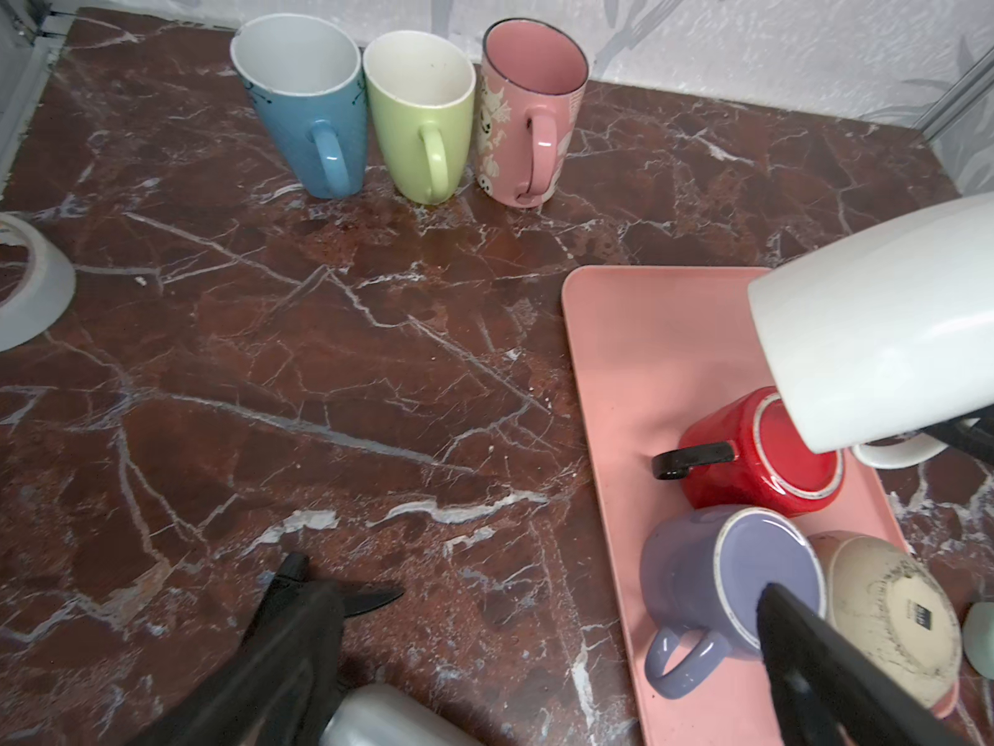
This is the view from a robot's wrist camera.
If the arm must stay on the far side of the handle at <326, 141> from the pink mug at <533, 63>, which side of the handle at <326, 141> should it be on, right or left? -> left
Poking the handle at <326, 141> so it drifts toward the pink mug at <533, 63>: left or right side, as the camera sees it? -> left
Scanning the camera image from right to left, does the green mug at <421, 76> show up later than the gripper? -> yes
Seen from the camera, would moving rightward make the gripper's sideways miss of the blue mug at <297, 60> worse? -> yes
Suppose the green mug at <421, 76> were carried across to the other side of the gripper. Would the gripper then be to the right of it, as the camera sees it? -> no
